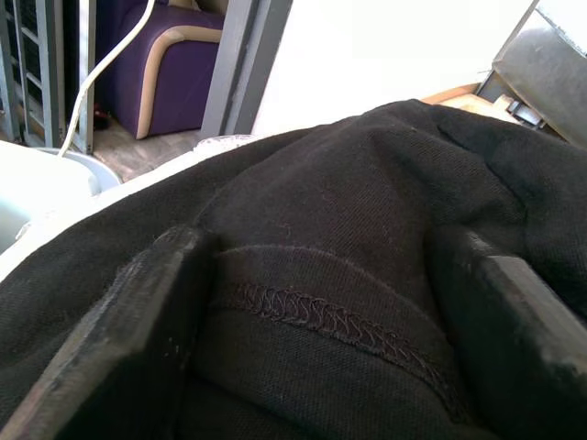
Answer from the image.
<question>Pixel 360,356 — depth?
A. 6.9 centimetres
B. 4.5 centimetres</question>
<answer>A. 6.9 centimetres</answer>
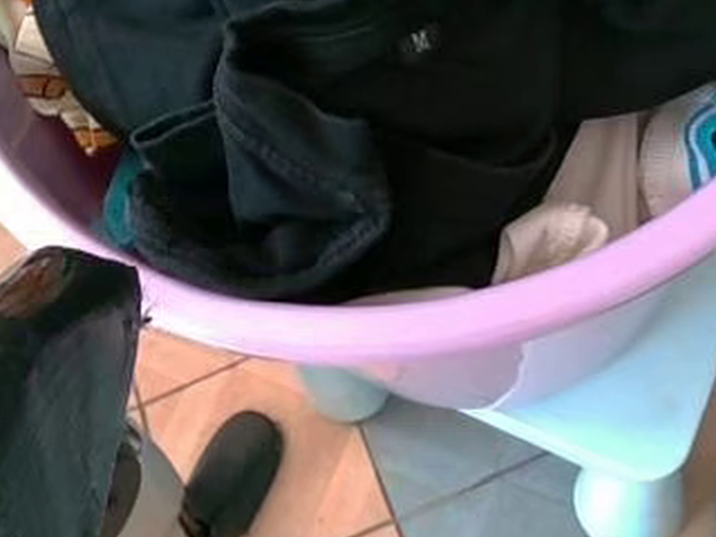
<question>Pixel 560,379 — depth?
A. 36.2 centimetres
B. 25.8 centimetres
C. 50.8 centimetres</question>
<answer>C. 50.8 centimetres</answer>
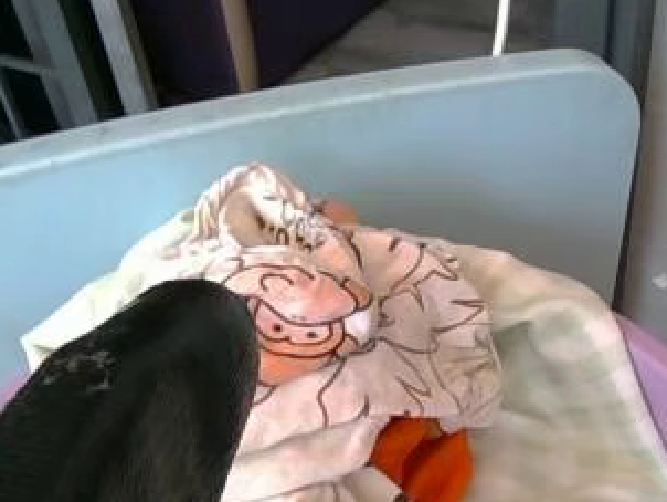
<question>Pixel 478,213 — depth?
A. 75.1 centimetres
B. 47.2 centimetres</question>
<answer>B. 47.2 centimetres</answer>
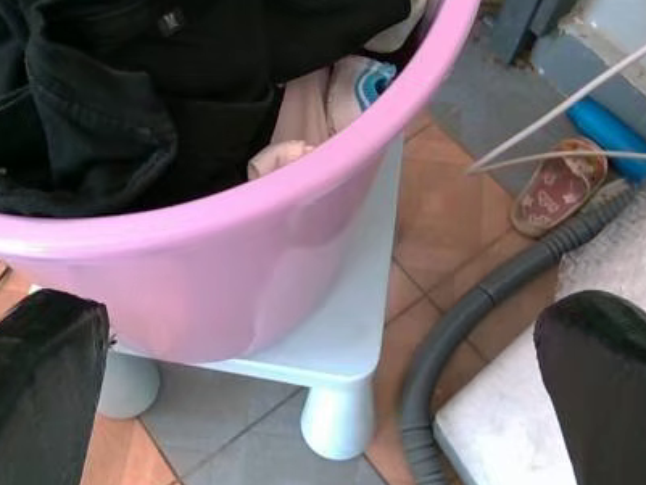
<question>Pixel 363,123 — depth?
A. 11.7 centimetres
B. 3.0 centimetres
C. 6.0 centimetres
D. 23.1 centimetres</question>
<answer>D. 23.1 centimetres</answer>
